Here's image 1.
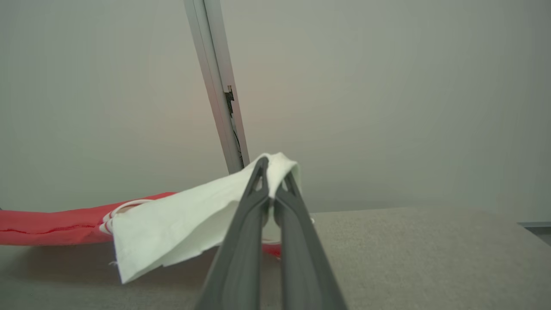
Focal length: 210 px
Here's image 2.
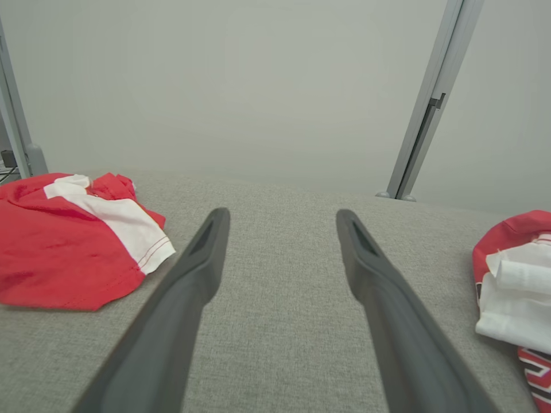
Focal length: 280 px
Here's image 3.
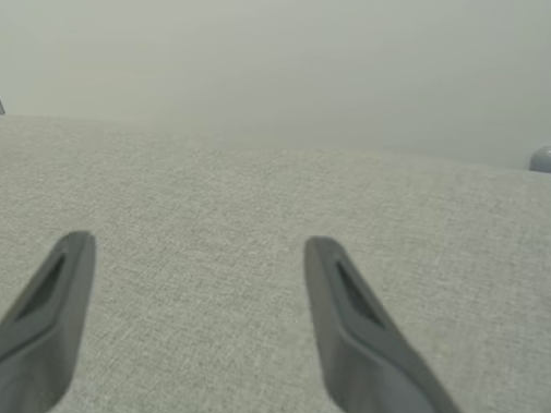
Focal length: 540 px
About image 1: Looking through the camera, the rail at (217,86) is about 47.5cm away.
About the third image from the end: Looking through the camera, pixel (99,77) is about 47.3cm away.
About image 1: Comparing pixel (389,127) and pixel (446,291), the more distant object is pixel (389,127).
